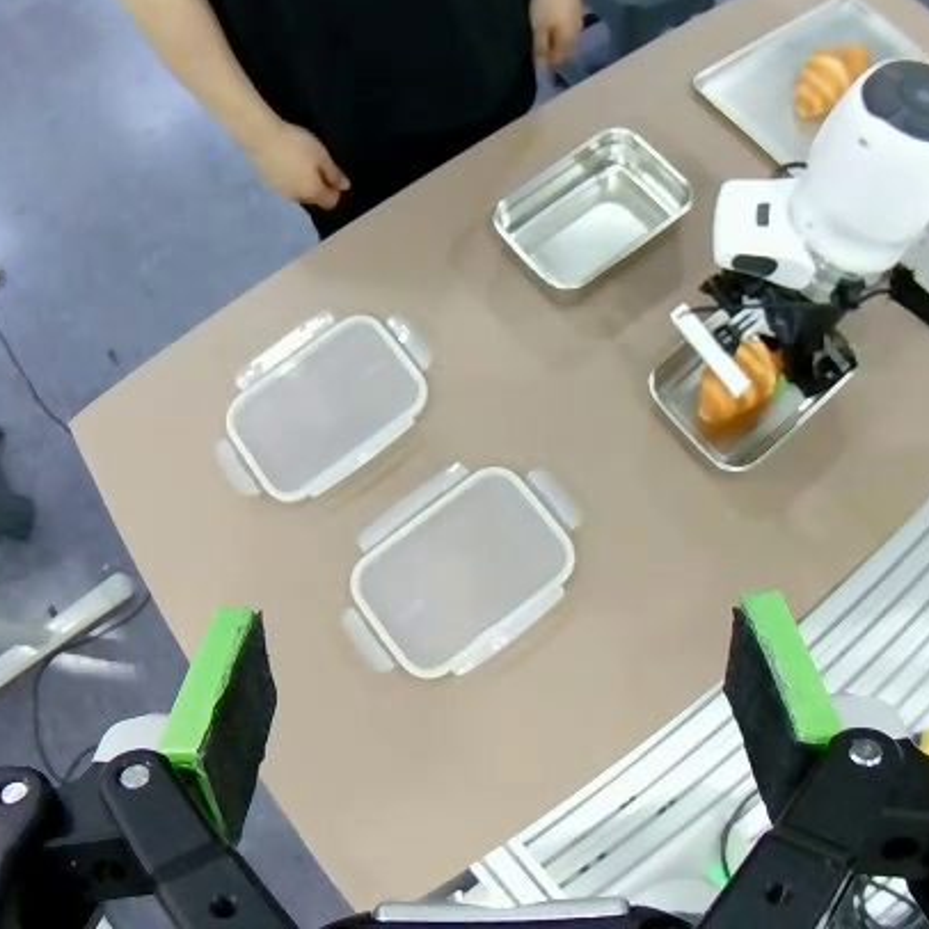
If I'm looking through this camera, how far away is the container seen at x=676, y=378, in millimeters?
The camera is 790 millimeters from the container seen at x=676, y=378.
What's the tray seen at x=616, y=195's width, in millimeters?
roughly 117 millimeters
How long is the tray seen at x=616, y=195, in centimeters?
I make the tray seen at x=616, y=195 about 18.1 centimeters.
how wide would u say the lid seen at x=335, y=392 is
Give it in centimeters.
Probably around 21.0 centimeters.
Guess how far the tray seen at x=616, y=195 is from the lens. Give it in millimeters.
That's 874 millimeters.
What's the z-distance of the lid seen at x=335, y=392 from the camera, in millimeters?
I'd say 803 millimeters.
